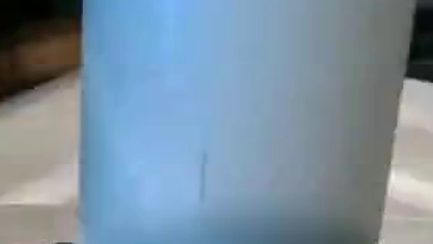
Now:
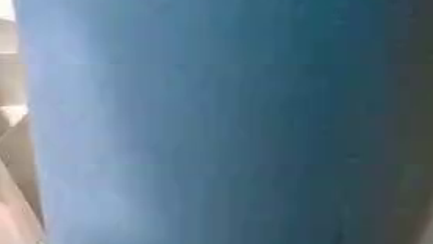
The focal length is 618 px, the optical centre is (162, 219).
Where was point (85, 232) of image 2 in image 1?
moved
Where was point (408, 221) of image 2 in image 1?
on the gripper
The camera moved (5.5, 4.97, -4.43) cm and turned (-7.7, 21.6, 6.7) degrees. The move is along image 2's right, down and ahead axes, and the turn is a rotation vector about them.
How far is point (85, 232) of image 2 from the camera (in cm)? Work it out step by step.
In image 1: it moved, so can't triangulate
Estimated depth ≈ 6.0 cm
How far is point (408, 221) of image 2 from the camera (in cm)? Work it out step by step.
In image 1: it moves with the camera, so can't triangulate
Estimated depth ≈ 5.6 cm
